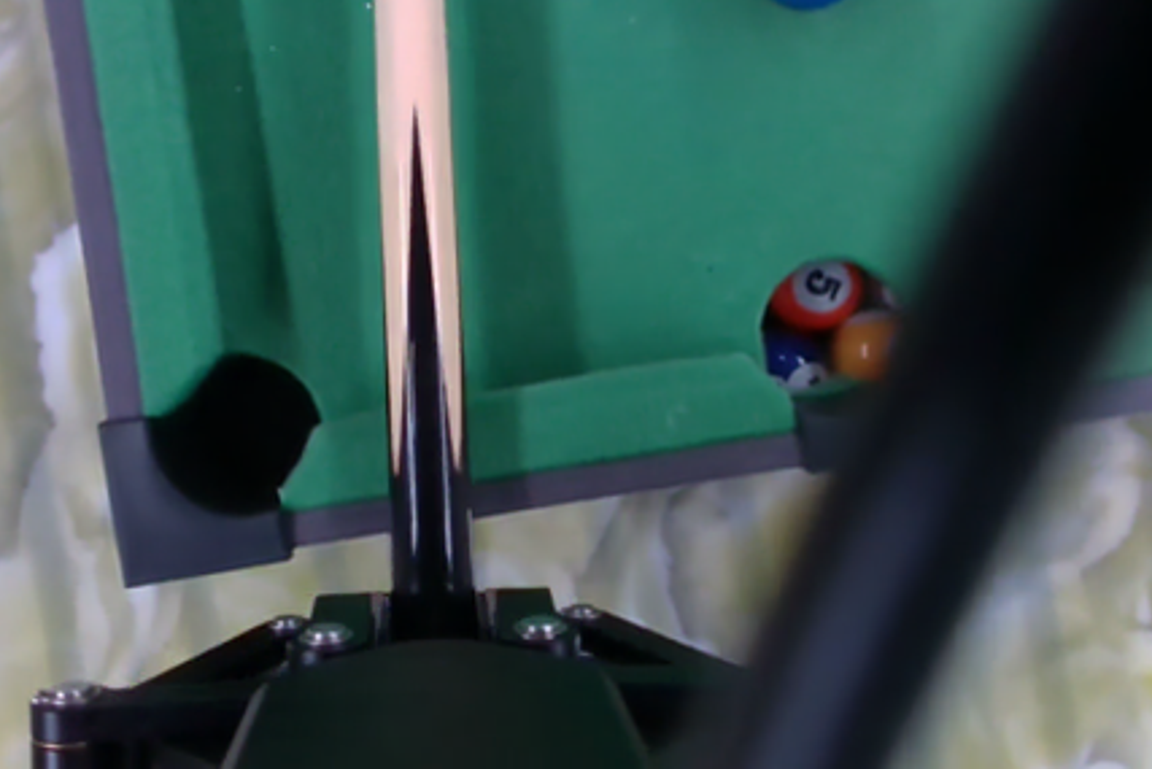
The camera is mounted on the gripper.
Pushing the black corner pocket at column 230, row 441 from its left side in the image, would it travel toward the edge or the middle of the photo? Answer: the middle
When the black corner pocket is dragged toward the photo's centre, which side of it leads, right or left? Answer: right
